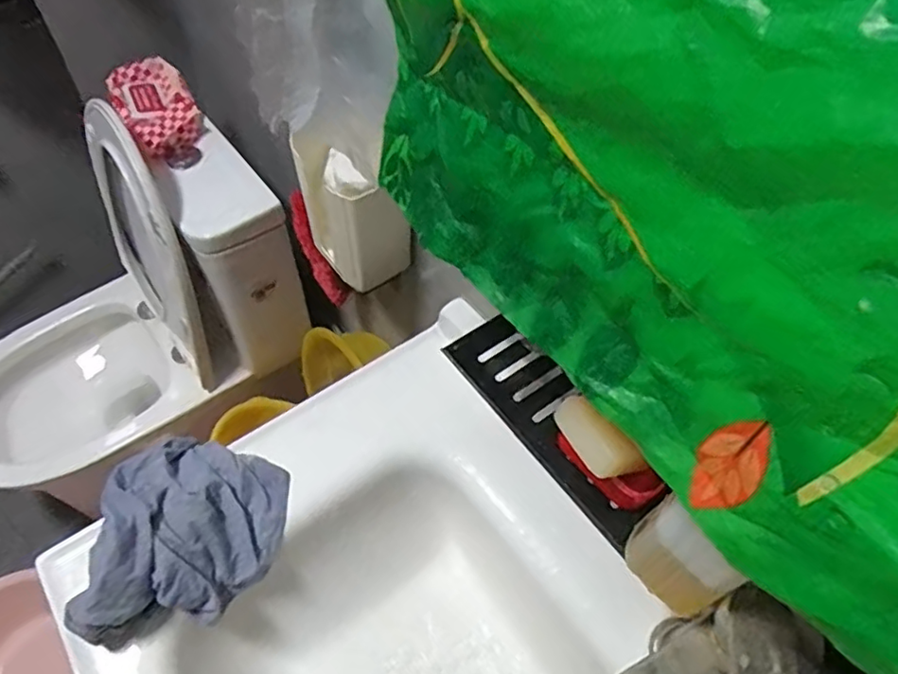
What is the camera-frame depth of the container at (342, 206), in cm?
73.7
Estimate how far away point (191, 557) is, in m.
0.527
